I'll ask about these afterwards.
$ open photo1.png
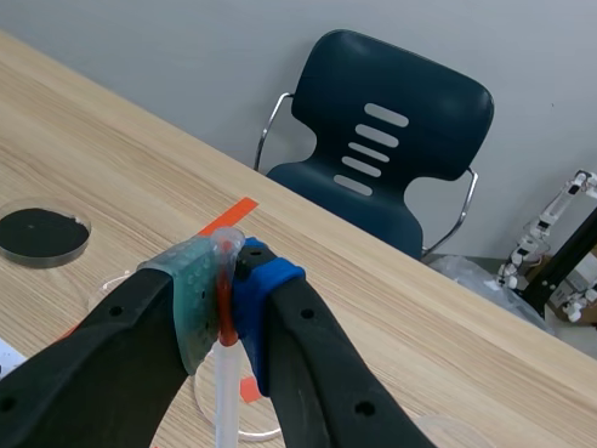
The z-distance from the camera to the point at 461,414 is 0.440 m.
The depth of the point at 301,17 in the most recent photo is 1.146 m.
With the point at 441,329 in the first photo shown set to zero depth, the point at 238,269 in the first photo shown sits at -0.415 m.
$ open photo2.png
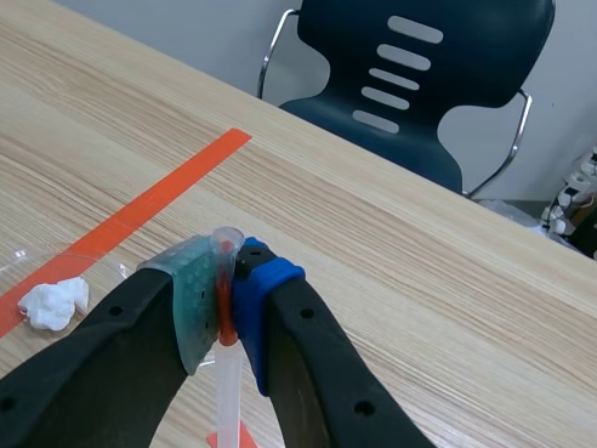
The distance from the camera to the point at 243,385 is 0.241 m.
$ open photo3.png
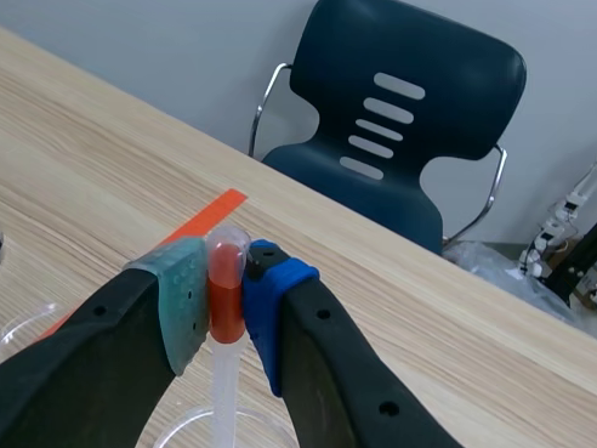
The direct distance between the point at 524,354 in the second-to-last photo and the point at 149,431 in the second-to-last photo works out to 0.288 m.
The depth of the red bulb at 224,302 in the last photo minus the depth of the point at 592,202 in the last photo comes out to -1.419 m.
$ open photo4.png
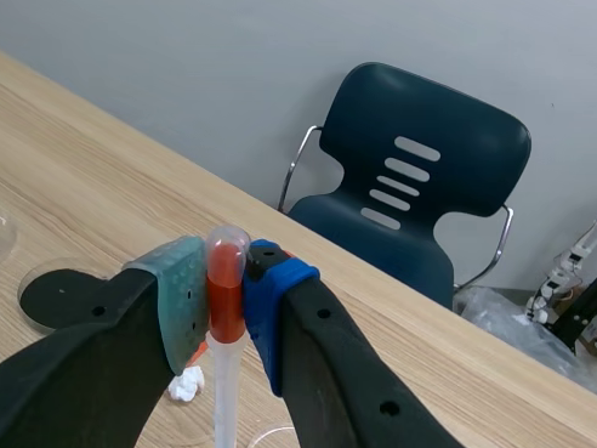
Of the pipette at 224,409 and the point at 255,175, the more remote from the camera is the point at 255,175.
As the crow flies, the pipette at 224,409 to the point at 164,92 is 1.100 m.
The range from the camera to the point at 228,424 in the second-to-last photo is 0.144 m.
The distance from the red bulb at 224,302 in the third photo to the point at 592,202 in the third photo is 1.701 m.
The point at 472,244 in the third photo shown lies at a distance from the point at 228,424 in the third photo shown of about 1.602 m.
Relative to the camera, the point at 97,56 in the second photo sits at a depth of 0.442 m.
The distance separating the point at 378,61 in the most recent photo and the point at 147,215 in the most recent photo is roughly 0.816 m.
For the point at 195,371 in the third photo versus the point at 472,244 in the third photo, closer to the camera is the point at 195,371 in the third photo.
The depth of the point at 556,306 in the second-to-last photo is 1.469 m.
